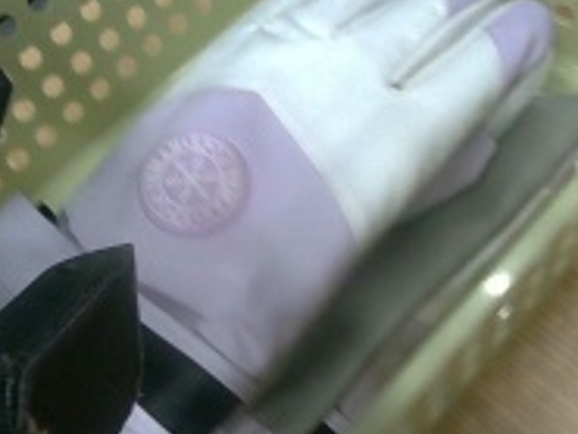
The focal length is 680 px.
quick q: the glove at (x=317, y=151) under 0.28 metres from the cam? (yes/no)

yes

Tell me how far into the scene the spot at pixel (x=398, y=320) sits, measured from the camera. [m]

0.200 metres

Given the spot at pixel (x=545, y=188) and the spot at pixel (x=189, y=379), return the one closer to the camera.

the spot at pixel (x=189, y=379)

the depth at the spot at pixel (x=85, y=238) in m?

0.192 metres

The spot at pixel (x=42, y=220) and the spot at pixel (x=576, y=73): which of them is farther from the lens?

the spot at pixel (x=576, y=73)

